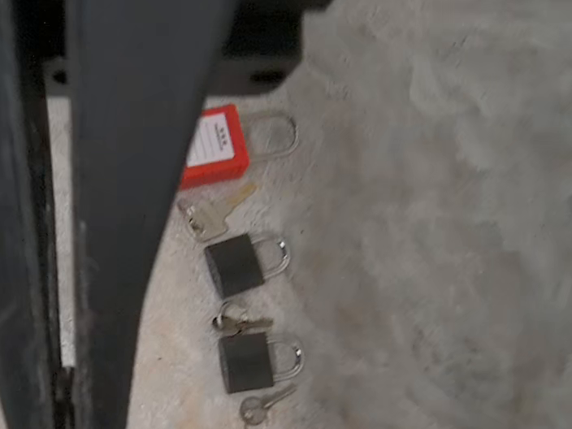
Prompt: Give me the range from the camera to the surface at x=88, y=138. Reply in plain English.
Response: The camera sees the surface at x=88, y=138 at a depth of 2.4 inches.

Prompt: Work out whether the surface at x=347, y=417 or the surface at x=497, y=262 is the more distant one. Reply in plain English.
Response: Measured from the camera, the farther of the surface at x=347, y=417 and the surface at x=497, y=262 is the surface at x=497, y=262.

Prompt: Depth reading at the surface at x=192, y=80? Reply in plain English.
Response: The distance between the lens and the surface at x=192, y=80 is 2.6 inches.

Prompt: Camera-to-surface at x=127, y=220 range? Reply in plain English.
Response: The photo places the surface at x=127, y=220 at a depth of 2.6 inches.

Prompt: how far is the surface at x=127, y=220 from the surface at x=192, y=80 in real life
Reply in plain English.
Response: The estimated distance from the surface at x=127, y=220 to the surface at x=192, y=80 is 0.6 inches.

Prompt: closer one? the surface at x=483, y=119 / the surface at x=93, y=213
Reply in plain English.
Response: The nearer to the camera, of the surface at x=483, y=119 and the surface at x=93, y=213, is the surface at x=93, y=213.

